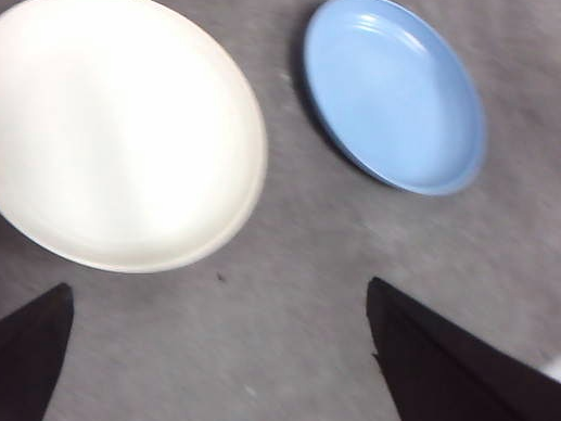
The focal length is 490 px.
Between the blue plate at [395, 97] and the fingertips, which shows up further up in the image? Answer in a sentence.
In the image, the blue plate at [395, 97] appears further up.
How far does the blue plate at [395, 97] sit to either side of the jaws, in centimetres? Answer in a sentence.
To line the gripper up with the blue plate at [395, 97], it needs to move 16.6cm right.
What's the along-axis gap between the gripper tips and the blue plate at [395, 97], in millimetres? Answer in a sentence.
In the gripper's forward direction, the gap from the tips to the blue plate at [395, 97] measures 368mm.
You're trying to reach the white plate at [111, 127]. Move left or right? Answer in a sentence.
With respect to the fingers, the white plate at [111, 127] is located on the left.
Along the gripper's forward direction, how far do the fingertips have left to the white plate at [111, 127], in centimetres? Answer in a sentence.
Looking down the gripper's axis, the fingertips are behind the white plate at [111, 127] by 22.9cm.
